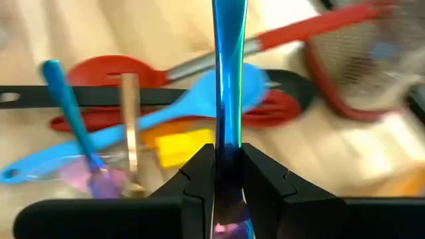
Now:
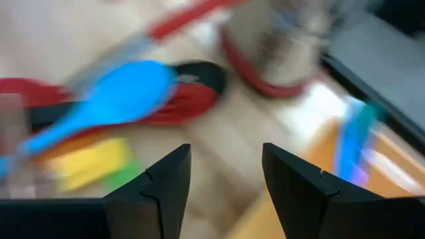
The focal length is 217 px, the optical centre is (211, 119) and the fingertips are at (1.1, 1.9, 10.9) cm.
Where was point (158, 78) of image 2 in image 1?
[255, 81]
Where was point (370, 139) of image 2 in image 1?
out of view
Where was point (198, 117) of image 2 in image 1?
[277, 123]
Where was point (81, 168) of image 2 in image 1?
[178, 150]
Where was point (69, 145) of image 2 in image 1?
[166, 128]
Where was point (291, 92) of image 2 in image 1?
[369, 118]
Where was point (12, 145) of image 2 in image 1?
[130, 117]
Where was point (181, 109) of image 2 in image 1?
[266, 112]
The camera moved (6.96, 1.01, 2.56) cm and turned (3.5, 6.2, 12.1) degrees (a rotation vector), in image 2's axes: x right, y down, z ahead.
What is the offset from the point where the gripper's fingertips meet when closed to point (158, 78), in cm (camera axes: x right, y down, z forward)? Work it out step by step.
In image 1: (255, 81)
Lens distortion: small
With the camera's turn undone = (255, 81) rotated by (-3.5, -6.2, -12.1) degrees = (224, 89)
Parallax in x = 224 - 158 = 66 px
Pixels from centre = 224 - 211 = 13 px
Depth = (focal length * move right - pixels from centre * move ahead) / parallax = (217 * 6.96 - 13 * 2.56) / 66 = (1510.32 - 33.28) / 66 = 1477.04 / 66 = 22.4 cm
Right of the camera = (x - centre x) * depth / focal length = (158 - 211) * 22.4 / 217 = -5.5 cm
Down from the camera = (y - centre y) * depth / focal length = (78 - 119) * 22.4 / 217 = -4.2 cm
From the fingertips = (right, down, depth) - fingertips = (-5.5, -4.2, 22.4) - (1.1, 1.9, 10.9) = (-6.6, -6.1, 11.5) cm
If I closed now, would that point be between the fingertips? no
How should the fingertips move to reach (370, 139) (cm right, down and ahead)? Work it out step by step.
In image 1: out of view, so can't triangulate
Depth by eye: about 19.4 cm
Right of the camera: about 14.5 cm
Down from the camera: about 1.9 cm
From the fingertips = (right, down, depth) - fingertips = (14.5, 1.9, 19.4) - (1.1, 1.9, 10.9) = (13.4, 0.0, 8.5) cm
If I closed now, would that point be between the fingertips? no
